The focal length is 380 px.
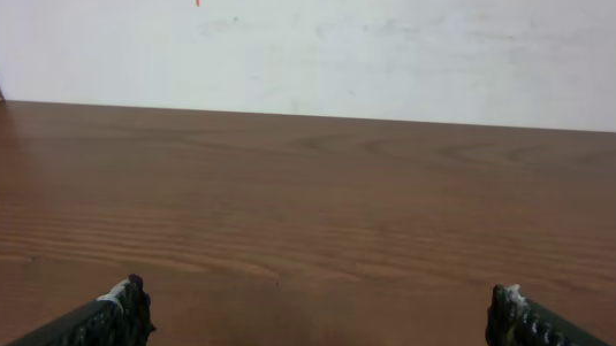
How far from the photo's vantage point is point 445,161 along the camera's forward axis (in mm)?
497

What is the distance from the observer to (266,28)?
563 millimetres

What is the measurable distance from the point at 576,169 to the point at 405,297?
350 millimetres

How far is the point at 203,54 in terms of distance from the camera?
590mm

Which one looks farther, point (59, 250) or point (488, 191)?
point (488, 191)

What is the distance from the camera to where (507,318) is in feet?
0.299

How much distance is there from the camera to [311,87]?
23.69 inches

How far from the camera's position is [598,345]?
6.5cm

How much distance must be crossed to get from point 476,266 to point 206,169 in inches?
12.71

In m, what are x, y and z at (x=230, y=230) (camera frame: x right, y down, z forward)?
(-0.076, 0.057, 0.373)

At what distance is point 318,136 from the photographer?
1.825 feet

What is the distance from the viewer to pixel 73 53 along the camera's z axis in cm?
60.8

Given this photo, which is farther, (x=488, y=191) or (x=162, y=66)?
(x=162, y=66)

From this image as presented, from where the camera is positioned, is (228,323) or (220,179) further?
(220,179)

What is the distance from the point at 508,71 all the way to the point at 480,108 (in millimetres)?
67

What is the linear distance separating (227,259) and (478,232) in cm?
24.9

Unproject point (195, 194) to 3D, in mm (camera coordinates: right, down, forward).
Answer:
(-126, 25, 423)

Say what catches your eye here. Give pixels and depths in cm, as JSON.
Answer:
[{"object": "white wall", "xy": [331, 33], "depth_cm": 55.9}]
